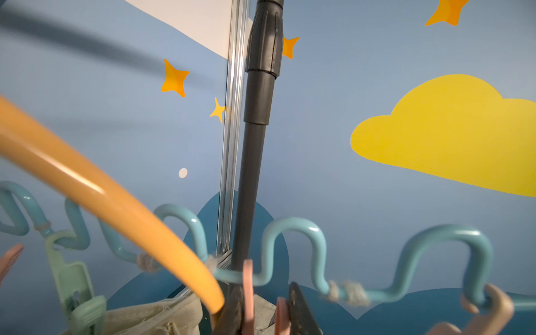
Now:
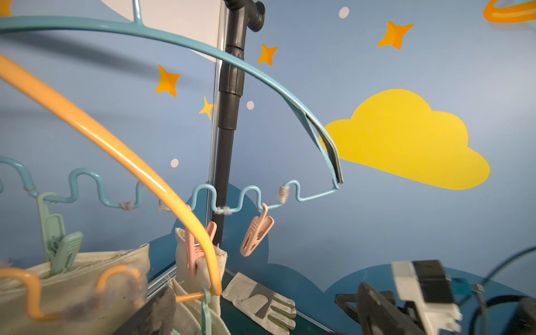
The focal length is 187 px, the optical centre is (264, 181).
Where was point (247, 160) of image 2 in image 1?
[263, 168]
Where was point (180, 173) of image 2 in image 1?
[189, 185]
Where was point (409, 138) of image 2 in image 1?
[470, 135]
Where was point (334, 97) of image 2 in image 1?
[369, 89]
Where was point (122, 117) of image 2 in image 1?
[121, 119]
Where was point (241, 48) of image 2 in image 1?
[280, 5]
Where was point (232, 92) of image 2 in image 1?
[266, 70]
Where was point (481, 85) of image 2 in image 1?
out of view
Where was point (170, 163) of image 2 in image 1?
[177, 173]
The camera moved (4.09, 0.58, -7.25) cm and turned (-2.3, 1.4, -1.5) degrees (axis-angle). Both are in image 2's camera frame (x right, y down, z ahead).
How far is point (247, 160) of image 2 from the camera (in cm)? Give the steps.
Match in image 1: (263, 168)
Lens distortion: small
With the camera's turn undone = (263, 168) rotated by (2.3, -1.4, 1.5) degrees = (259, 160)
Parallax in x = 259 - 247 = 12 px
Pixels from centre = 259 - 264 = -5 px
Depth = (focal length * move right - pixels from centre * move ahead) / parallax = (187 * 4.09 - (-5) * (-7.25)) / 12 = (764.83 - 36.25) / 12 = 728.58 / 12 = 60.7 cm
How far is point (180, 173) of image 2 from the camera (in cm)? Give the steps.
Match in image 1: (189, 185)
Lens distortion: small
With the camera's turn undone = (189, 185) rotated by (2.3, -1.4, 1.5) degrees = (184, 175)
Parallax in x = 184 - 180 = 4 px, too small to triangulate
Estimated depth ≈ 55.2 cm
